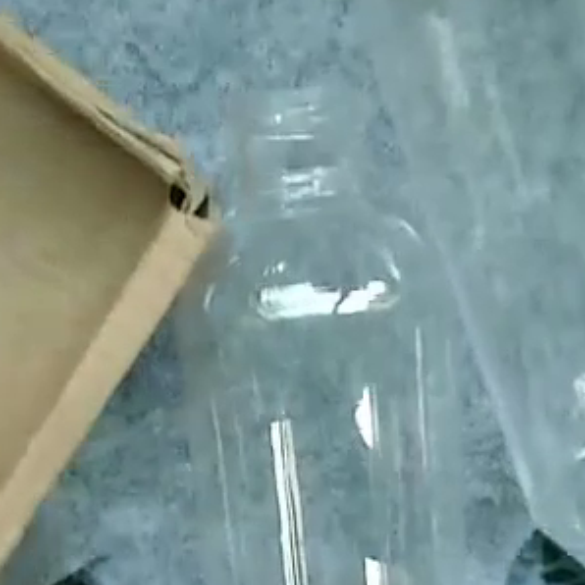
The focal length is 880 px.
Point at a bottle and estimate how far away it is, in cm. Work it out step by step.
Position in the image: (315, 332)
Edges: (201, 477), (457, 449)
Size in the image = √((457 − 201)² + (477 − 449)²) = 258 px
Actual size ≈ 4.9 cm
Depth = focal length × actual size ÷ size in the image = 880 × 4.9 ÷ 258 = 16.7 cm
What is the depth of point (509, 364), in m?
0.163
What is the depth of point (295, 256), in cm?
16.0
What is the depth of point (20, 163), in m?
0.154
